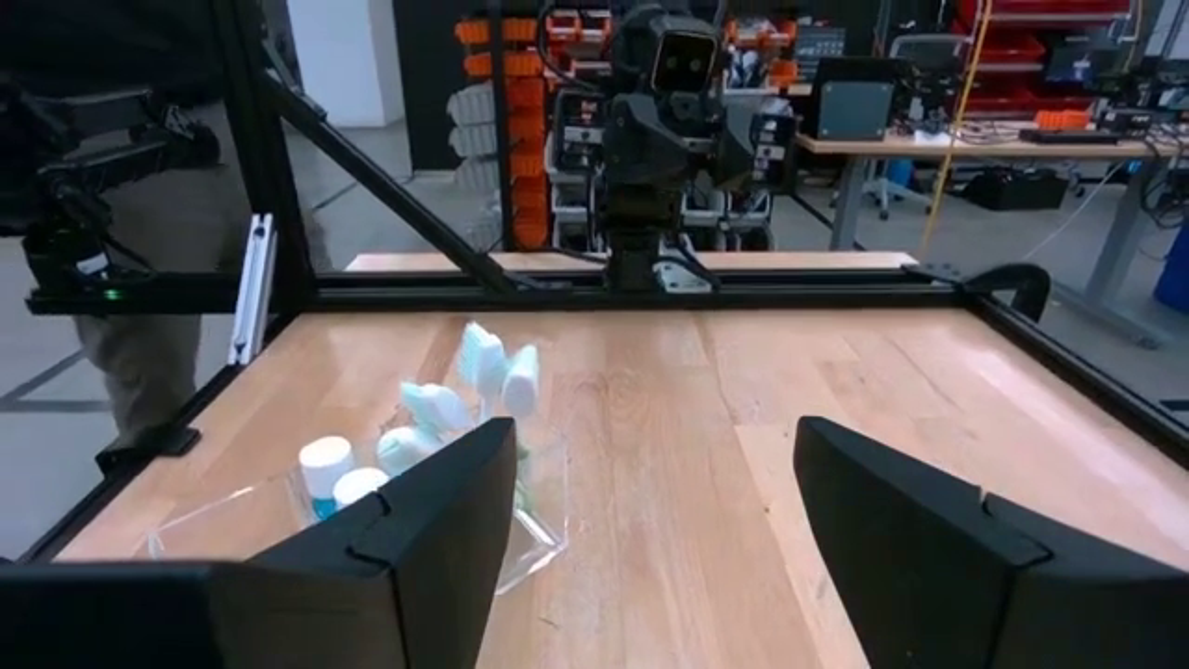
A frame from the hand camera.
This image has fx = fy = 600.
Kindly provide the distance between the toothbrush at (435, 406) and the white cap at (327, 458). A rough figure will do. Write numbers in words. Four inches
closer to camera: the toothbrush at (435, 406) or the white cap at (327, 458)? The toothbrush
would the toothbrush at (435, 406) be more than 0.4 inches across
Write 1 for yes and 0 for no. 1
